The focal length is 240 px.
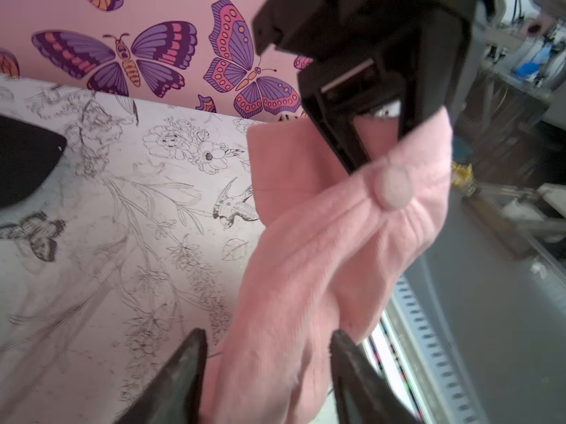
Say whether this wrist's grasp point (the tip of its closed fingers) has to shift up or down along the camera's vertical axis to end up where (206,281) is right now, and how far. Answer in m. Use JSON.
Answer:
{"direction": "down", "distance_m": 0.037}

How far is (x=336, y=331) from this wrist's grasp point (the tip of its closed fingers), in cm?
2.7

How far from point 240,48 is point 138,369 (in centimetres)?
58.2

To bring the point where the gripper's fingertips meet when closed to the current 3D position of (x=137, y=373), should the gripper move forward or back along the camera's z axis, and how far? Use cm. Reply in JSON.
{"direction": "forward", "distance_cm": 13.7}

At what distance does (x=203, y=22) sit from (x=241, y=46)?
0.288 feet

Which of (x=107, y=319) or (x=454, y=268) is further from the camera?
(x=454, y=268)

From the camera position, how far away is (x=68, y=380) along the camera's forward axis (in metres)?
0.213

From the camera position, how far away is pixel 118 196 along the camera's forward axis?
350 mm

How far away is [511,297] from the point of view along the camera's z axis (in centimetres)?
47.0

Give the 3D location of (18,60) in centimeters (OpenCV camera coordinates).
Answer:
(-56.1, -30.0, 46.4)

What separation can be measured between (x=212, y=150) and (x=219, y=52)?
0.742ft

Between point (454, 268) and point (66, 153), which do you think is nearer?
point (66, 153)

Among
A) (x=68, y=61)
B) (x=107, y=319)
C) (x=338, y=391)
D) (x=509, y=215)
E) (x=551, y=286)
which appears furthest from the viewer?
(x=509, y=215)

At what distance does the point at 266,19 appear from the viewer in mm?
96

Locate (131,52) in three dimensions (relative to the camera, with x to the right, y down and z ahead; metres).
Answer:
(-0.332, -0.327, 0.495)

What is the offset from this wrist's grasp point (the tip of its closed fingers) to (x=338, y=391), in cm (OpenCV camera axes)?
(2.5, 1.2, -0.8)

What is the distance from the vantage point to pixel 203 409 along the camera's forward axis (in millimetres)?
76

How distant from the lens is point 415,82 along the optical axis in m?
0.086

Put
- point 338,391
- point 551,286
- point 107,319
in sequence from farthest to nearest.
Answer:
1. point 551,286
2. point 107,319
3. point 338,391

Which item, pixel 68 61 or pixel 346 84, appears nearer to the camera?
pixel 346 84

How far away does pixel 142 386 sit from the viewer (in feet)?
0.749

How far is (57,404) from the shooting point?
20.2cm

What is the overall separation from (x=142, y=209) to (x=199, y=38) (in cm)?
38.5

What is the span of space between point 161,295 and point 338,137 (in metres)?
0.273

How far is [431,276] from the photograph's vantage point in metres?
0.441

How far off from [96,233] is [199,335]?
0.310 meters

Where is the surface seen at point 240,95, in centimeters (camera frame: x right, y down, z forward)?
(-11.4, -28.3, 60.5)
